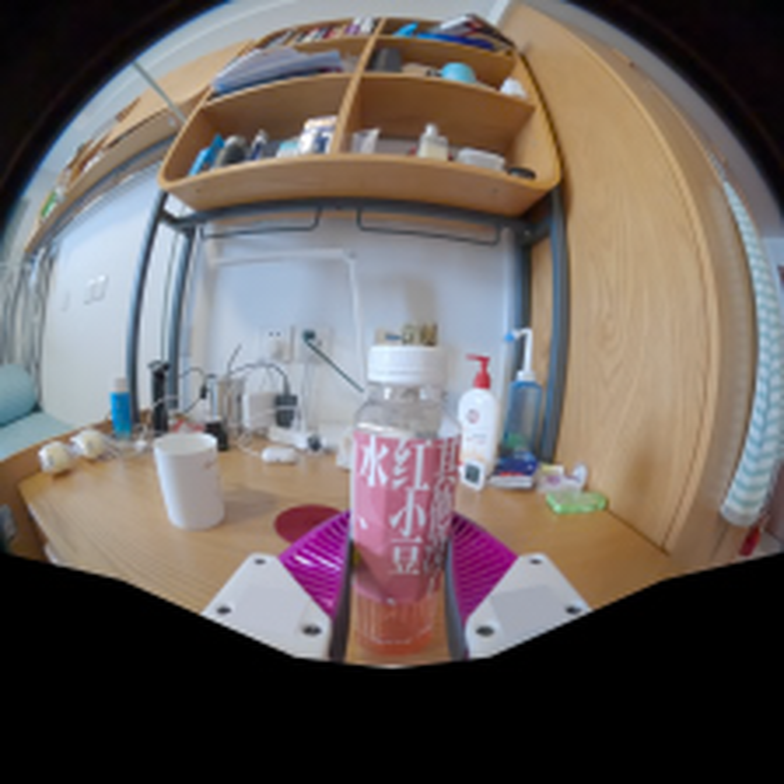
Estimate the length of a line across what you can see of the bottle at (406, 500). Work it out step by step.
Real size ≈ 4.0 cm
Edge pixels: (351, 500), (453, 500)
Size in the image = 453 - 351 = 102 px
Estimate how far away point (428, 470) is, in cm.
10.6
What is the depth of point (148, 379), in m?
0.66
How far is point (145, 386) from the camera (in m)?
0.66
